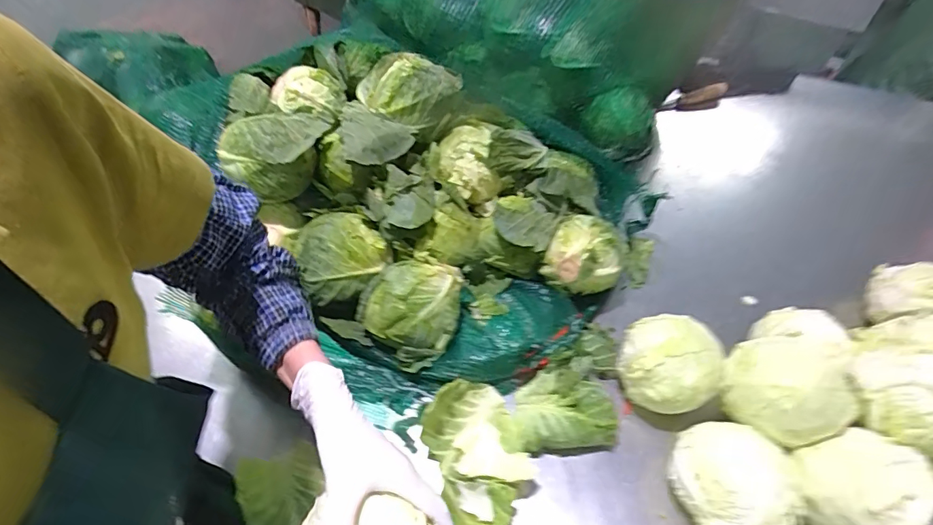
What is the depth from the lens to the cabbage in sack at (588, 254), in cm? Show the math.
Edges: (602, 218), (569, 293)
Real size across the view ≈ 11.4 cm
Apparent size = sqrt((602 - 569)^2 + (293 - 218)^2) = 82 px
Focal length ≈ 470 px
Depth = focal length * real size / apparent size = 470 * 11.4 / 82 = 65.3 cm
